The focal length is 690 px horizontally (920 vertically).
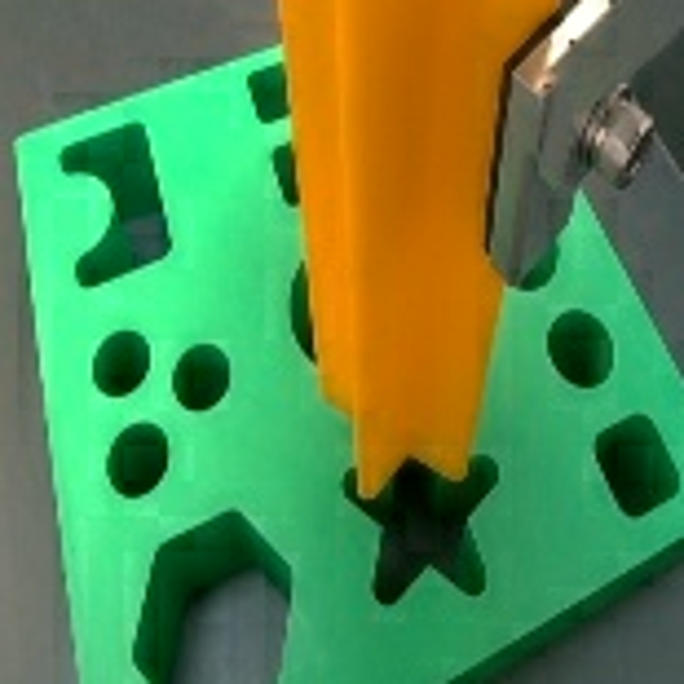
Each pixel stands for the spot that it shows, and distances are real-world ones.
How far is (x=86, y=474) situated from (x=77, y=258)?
72mm

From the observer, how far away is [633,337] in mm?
268

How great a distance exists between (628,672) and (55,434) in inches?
8.93

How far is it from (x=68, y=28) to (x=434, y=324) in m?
0.327

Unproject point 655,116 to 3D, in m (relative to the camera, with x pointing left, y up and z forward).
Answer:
(-0.177, 0.095, 0.369)

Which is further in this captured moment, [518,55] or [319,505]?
[319,505]

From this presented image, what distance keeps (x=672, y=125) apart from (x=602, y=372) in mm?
147

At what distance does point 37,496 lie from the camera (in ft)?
0.995

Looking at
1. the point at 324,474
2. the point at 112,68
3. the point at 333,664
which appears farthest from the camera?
the point at 112,68

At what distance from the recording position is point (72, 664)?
0.277m

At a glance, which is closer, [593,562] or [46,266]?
[593,562]

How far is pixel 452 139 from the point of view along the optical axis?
136 mm

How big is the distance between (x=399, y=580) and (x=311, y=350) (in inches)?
3.29

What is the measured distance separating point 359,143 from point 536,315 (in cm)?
16.3

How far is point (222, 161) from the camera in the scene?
12.01 inches

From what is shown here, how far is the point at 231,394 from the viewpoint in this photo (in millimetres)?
263

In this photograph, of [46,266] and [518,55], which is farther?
[46,266]

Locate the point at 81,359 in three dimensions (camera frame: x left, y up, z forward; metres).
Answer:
(0.098, -0.005, 0.270)

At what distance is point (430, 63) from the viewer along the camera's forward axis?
124 mm

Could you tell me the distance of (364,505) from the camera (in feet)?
0.867

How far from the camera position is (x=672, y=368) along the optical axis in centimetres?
26.2

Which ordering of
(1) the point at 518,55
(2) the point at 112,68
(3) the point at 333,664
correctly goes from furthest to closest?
(2) the point at 112,68, (3) the point at 333,664, (1) the point at 518,55

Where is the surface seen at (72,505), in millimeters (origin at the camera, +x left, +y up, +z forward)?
(92, -42, 248)
